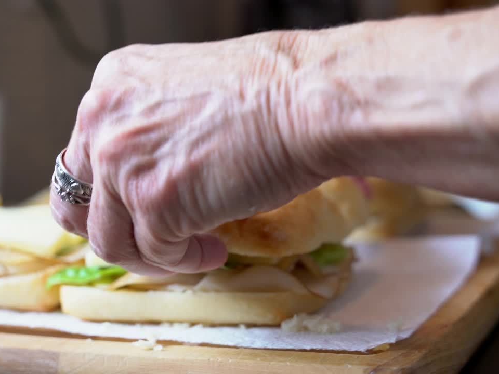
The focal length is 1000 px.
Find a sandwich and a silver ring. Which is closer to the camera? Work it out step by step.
Sandwich: at (249, 276), depth ≈ 41.1 cm
Silver ring: at (69, 184), depth ≈ 35.7 cm
Depths: 35.7 < 41.1
Closer: silver ring
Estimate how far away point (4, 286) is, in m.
0.43
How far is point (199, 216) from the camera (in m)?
0.32
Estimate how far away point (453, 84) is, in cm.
27.7
